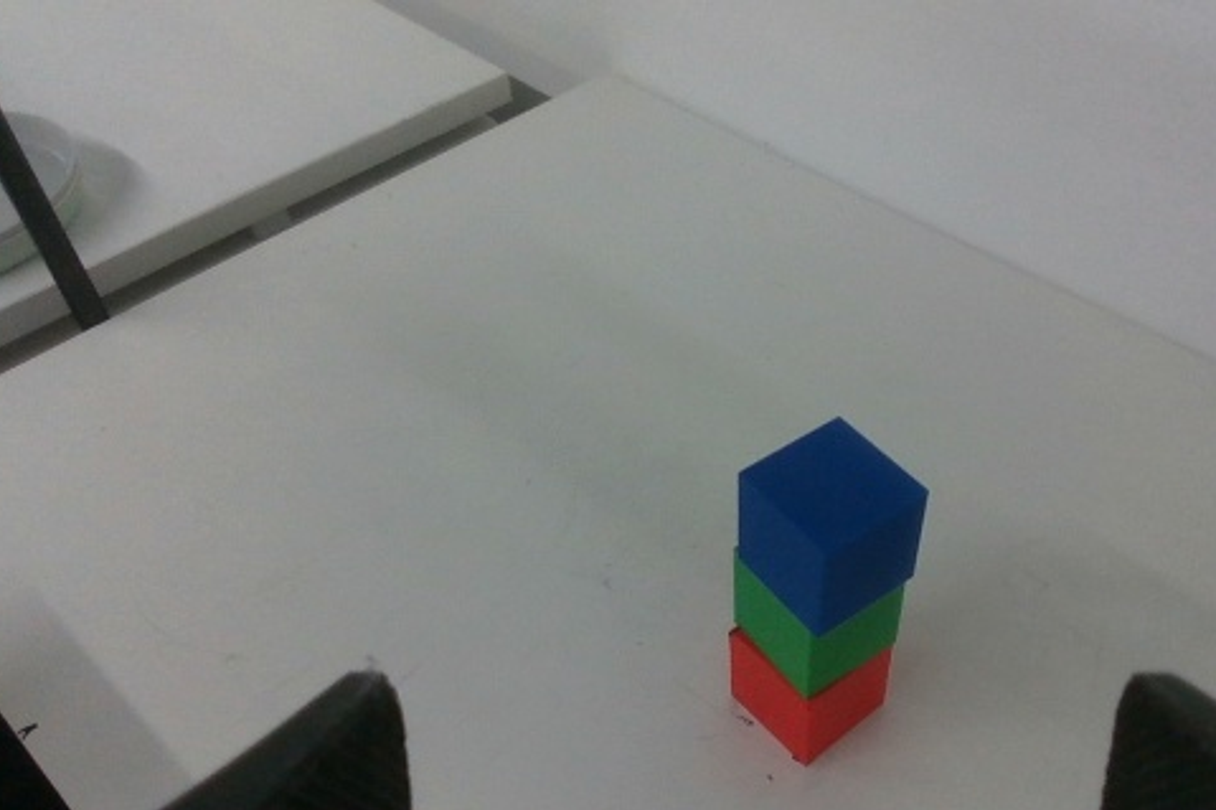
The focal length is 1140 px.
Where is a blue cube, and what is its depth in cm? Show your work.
Location: (831, 504)
Opposite edges: (770, 457), (894, 588)
Apparent size = √((894 - 770)² + (588 - 457)²) = 180 px
Physical size ≈ 7.0 cm
Distance from the camera = focal length · physical size / apparent size = 1140 · 7.0 / 180 = 44.3 cm
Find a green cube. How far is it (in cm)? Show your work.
Location: (813, 658)
Opposite edges: (737, 619), (884, 648)
Apparent size = √((884 - 737)² + (648 - 619)²) = 150 px
Physical size ≈ 6.2 cm
Distance from the camera = focal length · physical size / apparent size = 1140 · 6.2 / 150 = 47.1 cm
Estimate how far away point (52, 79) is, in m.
0.915
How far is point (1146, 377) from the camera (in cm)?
68.4
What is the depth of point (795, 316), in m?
0.720
